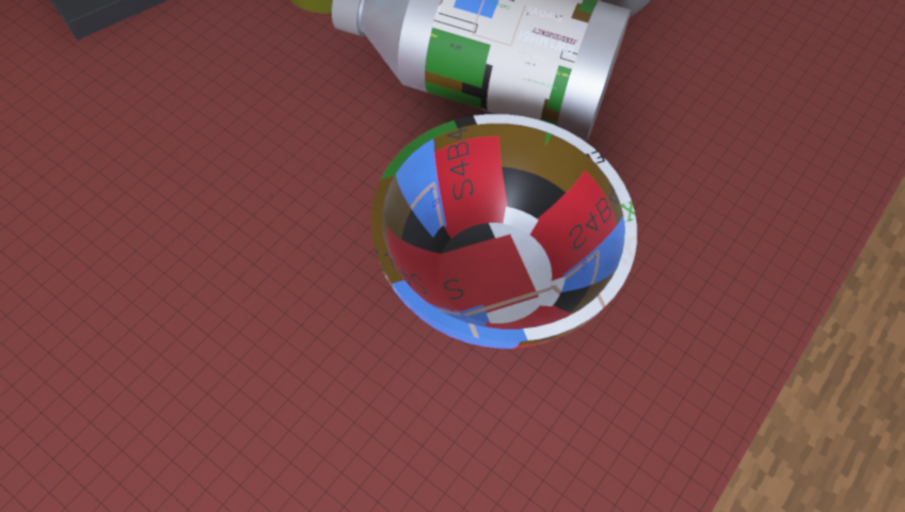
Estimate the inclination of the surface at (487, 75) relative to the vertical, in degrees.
approximately 19 deg
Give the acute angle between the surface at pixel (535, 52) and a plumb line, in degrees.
approximately 49 deg
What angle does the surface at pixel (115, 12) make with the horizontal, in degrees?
approximately 90 deg
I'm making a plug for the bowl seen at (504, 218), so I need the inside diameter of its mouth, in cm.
approximately 9.5cm
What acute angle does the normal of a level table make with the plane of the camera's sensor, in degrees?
approximately 60 deg
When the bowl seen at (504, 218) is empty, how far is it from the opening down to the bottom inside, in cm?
approximately 4.4cm
